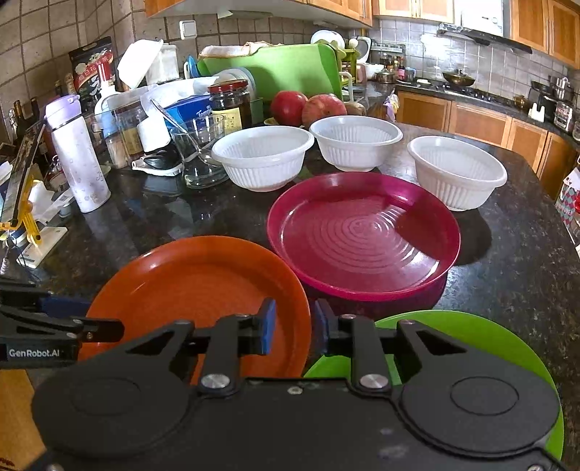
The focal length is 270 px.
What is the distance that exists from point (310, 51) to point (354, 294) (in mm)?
558

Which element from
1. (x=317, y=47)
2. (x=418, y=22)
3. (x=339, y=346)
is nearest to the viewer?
(x=339, y=346)

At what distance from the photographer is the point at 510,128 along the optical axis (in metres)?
1.657

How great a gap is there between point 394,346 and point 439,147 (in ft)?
1.011

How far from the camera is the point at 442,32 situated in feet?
5.738

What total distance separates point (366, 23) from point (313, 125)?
220.2 cm

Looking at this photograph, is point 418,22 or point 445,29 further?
point 418,22

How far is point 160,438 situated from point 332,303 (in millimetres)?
175

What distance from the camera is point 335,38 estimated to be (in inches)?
57.73

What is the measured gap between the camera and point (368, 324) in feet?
0.281

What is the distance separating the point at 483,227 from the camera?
0.256m

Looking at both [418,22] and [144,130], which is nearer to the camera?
[144,130]

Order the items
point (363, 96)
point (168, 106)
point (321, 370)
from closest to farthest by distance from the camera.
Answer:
point (321, 370) → point (168, 106) → point (363, 96)

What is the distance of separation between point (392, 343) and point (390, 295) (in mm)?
104

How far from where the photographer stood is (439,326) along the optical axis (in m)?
0.155

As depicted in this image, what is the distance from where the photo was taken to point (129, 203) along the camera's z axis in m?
0.350

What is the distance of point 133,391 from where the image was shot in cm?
4.6

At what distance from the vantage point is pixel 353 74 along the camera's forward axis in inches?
73.69

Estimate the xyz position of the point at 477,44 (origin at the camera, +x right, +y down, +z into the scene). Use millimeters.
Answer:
(1827, -1933, 1707)

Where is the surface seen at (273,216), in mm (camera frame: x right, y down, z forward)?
(-20, -20, 254)

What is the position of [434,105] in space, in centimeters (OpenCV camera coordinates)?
(120.9, -114.4, 192.6)

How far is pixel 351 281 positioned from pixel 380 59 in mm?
2742

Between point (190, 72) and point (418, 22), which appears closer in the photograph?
point (190, 72)
